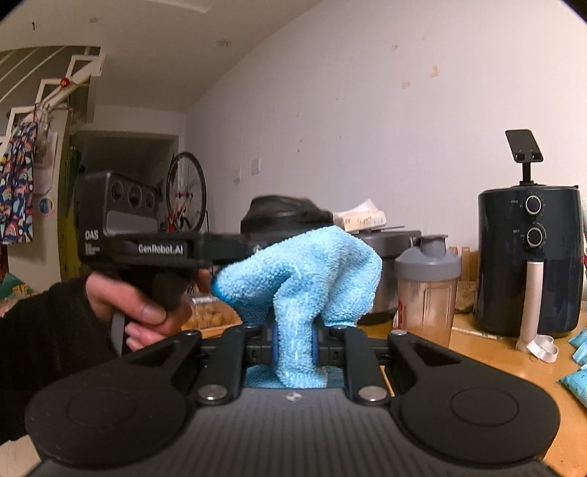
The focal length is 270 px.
How far does the surface at (x=139, y=142) lie from the point of view of this shot?
1) 323 inches
2) 178 inches
3) 99 inches
4) 54 inches
Answer: 3
How far does the wooden table at (x=477, y=341) lie from the point of view of this shot?
1) 16 inches
2) 5 inches
3) 9 inches
Answer: 1
How far does the light blue microfibre cloth at (x=305, y=279) lie from the point of view of this shot?
1) 4 inches
2) 2 inches
3) 1 inch
Answer: 1
How far does the surface at (x=182, y=312) lie from the point of view of this shot?
1) 5 inches
2) 8 inches
Answer: 2
How far does the grey-lidded shaker bottle at (x=427, y=286) lie from the point of view of this shot?
1) 18 inches
2) 12 inches
Answer: 2
How far does the surface at (x=476, y=328) lie from the point of view of this shot?
1) 18 inches
2) 35 inches
3) 66 inches
Answer: 1
Work out how far the surface at (x=269, y=362) is from the camera's viewpoint. Round it.
Answer: 4 inches.
